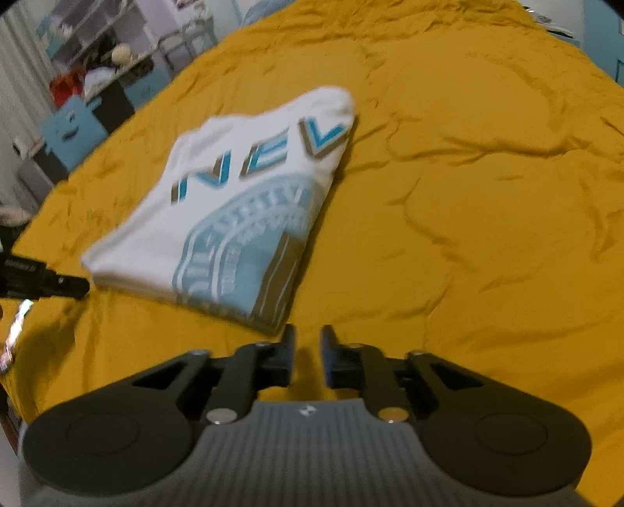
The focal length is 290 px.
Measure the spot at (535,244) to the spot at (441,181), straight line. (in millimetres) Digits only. 103
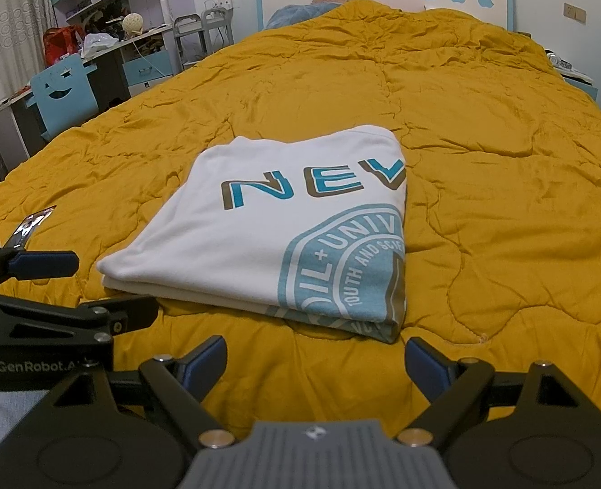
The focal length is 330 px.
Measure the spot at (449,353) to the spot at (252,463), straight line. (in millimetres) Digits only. 184
